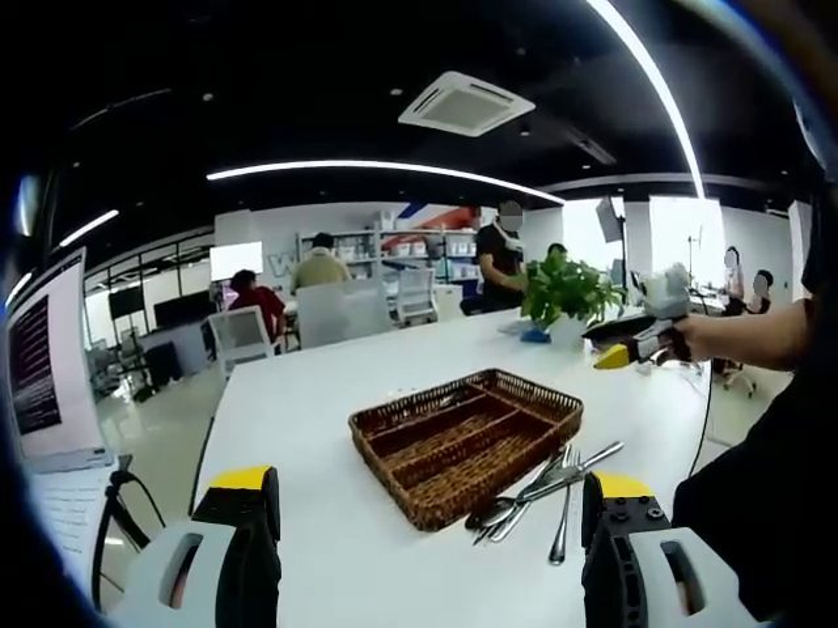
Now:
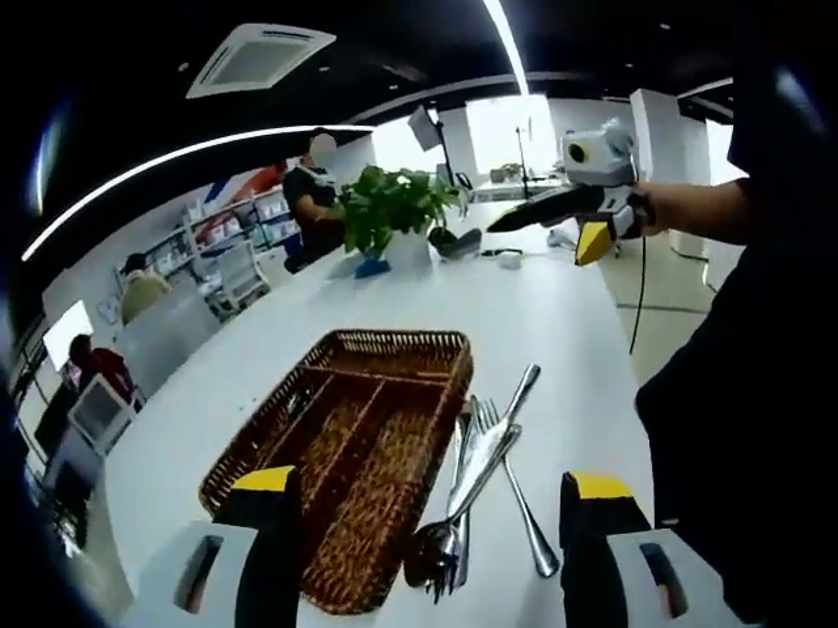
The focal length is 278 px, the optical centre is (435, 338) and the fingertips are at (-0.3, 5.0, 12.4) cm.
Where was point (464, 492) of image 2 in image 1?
[534, 490]
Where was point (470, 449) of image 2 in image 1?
[552, 471]
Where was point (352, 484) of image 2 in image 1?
[466, 459]
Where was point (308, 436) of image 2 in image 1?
[448, 423]
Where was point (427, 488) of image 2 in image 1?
[513, 480]
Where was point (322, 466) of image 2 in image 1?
[450, 442]
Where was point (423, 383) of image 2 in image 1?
[542, 420]
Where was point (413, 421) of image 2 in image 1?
[524, 443]
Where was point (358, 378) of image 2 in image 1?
[501, 402]
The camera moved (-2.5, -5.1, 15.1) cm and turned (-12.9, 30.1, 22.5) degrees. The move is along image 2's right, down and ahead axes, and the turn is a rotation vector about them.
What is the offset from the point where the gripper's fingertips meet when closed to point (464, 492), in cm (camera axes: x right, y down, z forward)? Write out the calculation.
Same point in image 1: (534, 490)
Lens distortion: large, but it has little effect on this depth
Corrected for the turn = (534, 490) rotated by (12.9, -30.1, -22.5) degrees = (417, 394)
Shift in y = 394 - 492 = -98 px
Pixels from centre = 394 - 338 = 56 px
Depth = (focal length * move down - pixels from centre * move ahead) / shift = (278 * (-5.1) - 56 * 15.1) / (-98) = (-1417.8 - 845.6) / (-98) = -2263.4 / (-98) = 23.1 cm
Right of the camera: about 2.7 cm
Down from the camera: about 14.4 cm
From the fingertips = (right, down, depth) - fingertips = (2.7, 14.4, 23.1) - (-0.3, 5.0, 12.4) = (3.0, 9.4, 10.7) cm
Between the fingers? no
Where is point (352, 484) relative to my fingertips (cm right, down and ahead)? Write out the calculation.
Same point in image 1: (466, 459)
Lens distortion: too large to triangulate
Depth: about 25.5 cm
Right of the camera: about -8.7 cm
Down from the camera: about 15.5 cm
From the fingertips = (right, down, depth) - fingertips = (-8.7, 15.5, 25.5) - (-0.3, 5.0, 12.4) = (-8.4, 10.5, 13.1) cm
Between the fingers? no
